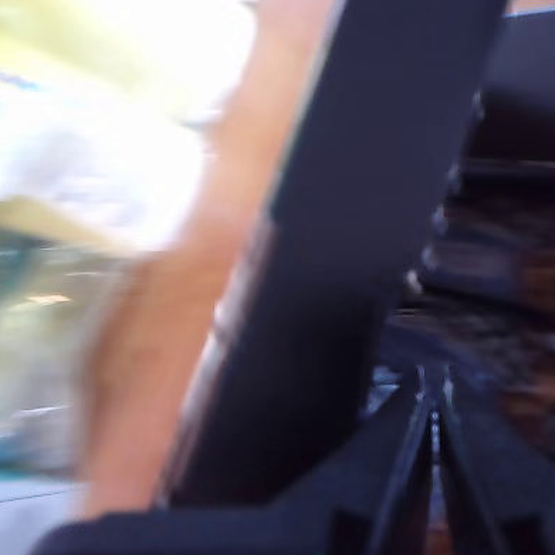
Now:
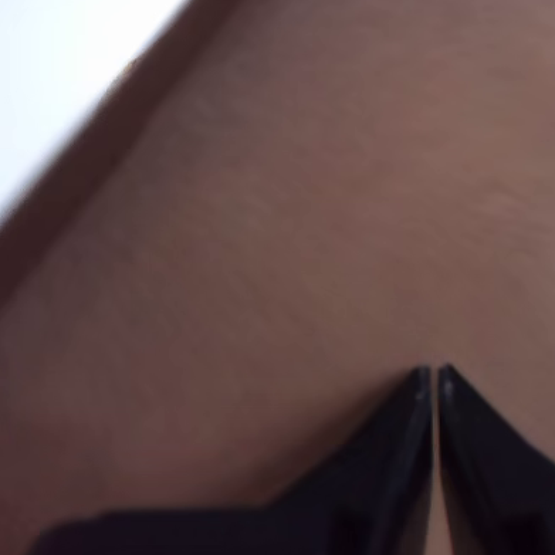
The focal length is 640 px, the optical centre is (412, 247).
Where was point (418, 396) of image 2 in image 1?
on the gripper
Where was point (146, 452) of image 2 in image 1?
out of view
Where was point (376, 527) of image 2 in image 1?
on the gripper
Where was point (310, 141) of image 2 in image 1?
out of view
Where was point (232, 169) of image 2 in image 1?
out of view
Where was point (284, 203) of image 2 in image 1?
out of view
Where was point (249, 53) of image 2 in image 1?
out of view
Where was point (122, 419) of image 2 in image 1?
out of view
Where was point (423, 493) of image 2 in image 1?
on the gripper
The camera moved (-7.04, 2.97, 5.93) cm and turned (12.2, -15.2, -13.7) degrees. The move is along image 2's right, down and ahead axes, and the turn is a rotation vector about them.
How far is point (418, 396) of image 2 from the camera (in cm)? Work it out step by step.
Match in image 1: it moves with the camera, so can't triangulate
Depth: about 11.4 cm
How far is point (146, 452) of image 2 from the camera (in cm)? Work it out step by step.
Match in image 1: out of view, so can't triangulate
Depth: about 10.9 cm
